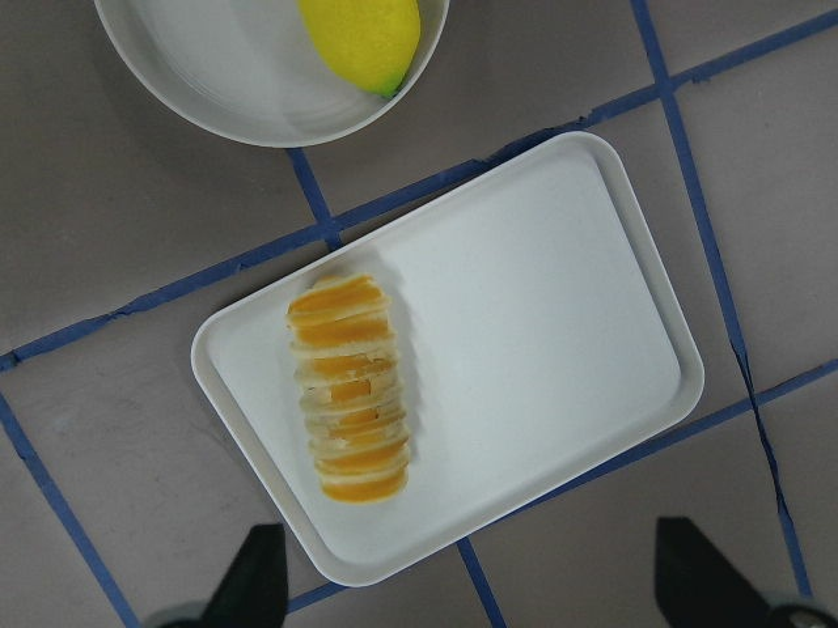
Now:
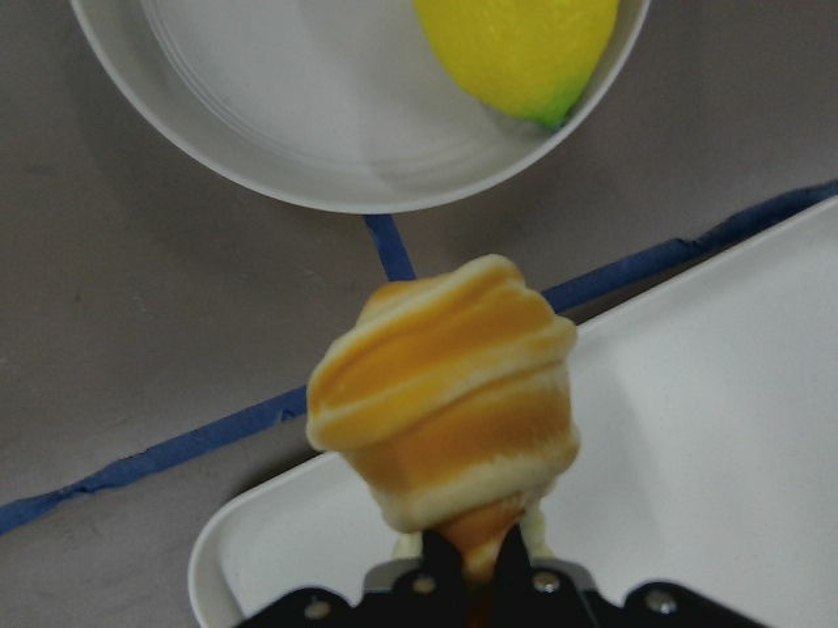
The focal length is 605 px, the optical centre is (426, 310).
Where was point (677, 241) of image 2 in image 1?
[473, 161]
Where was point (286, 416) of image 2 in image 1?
[242, 267]
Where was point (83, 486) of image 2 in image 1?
[122, 311]
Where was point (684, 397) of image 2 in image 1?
[477, 254]
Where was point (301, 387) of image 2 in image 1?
[250, 251]
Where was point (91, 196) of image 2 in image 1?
[114, 135]
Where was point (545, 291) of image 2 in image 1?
[395, 191]
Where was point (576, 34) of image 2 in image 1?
[391, 51]
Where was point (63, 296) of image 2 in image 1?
[101, 197]
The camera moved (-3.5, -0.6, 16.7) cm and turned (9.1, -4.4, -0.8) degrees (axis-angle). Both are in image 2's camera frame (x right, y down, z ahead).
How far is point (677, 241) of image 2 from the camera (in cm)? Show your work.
Same point in image 1: (473, 161)
Lens distortion: small
Corrected for the turn = (473, 161) rotated by (-9.1, 4.4, 0.8) degrees = (520, 260)
Parallax in x = 520 − 677 = -157 px
Pixels from centre = 520 − 426 = 94 px
Depth = (focal length × move right − pixels from centre × move ahead) ÷ parallax = (605 × (-3.5) − 94 × 16.7) ÷ (-157) = (-2117.5 − 1569.8) ÷ (-157) = -3687.3 ÷ (-157) = 23.5 cm
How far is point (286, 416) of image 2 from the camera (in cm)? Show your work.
Same point in image 1: (242, 267)
Lens distortion: small
Corrected for the turn = (242, 267) rotated by (-9.1, 4.4, 0.8) degrees = (292, 361)
Parallax in y = 361 − 416 = -55 px
Pixels from centre = 361 − 310 = 51 px
Depth = (focal length × move down − pixels from centre × move ahead) ÷ parallax = (605 × (-0.6) − 51 × 16.7) ÷ (-55) = (-363 − 851.7) ÷ (-55) = -1214.7 ÷ (-55) = 22.1 cm
